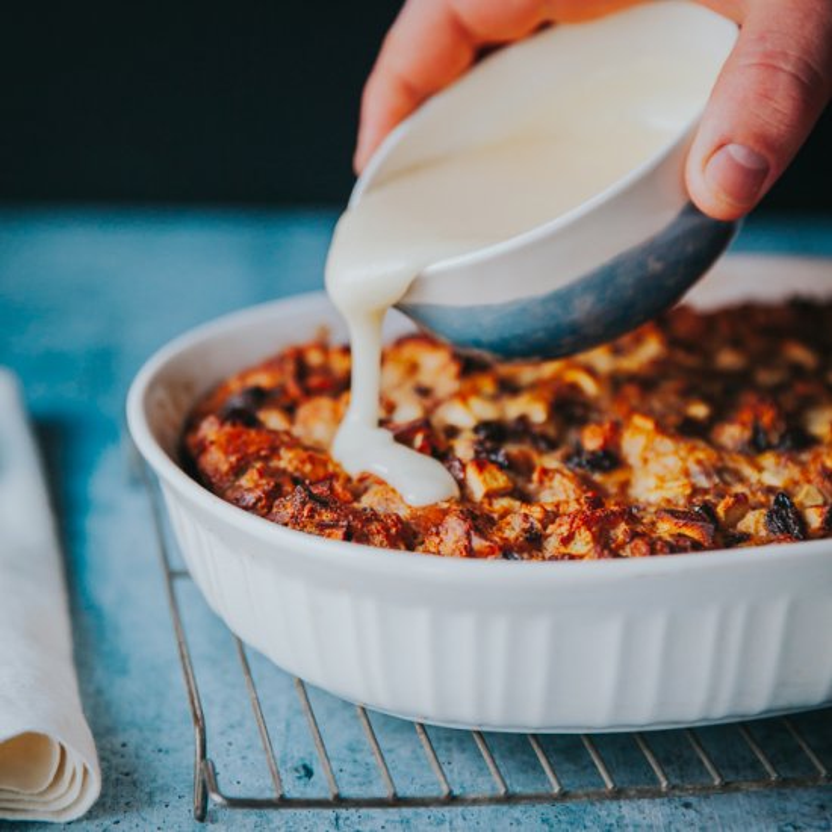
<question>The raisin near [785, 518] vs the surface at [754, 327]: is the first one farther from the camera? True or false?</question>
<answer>false</answer>
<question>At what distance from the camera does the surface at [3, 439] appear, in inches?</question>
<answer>Estimated at 23.0 inches.</answer>
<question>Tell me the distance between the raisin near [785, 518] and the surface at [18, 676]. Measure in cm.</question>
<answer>I'd say 20.2 centimeters.</answer>
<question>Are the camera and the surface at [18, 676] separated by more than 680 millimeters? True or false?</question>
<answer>false</answer>
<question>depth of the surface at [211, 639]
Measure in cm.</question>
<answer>Approximately 49.7 centimeters.</answer>
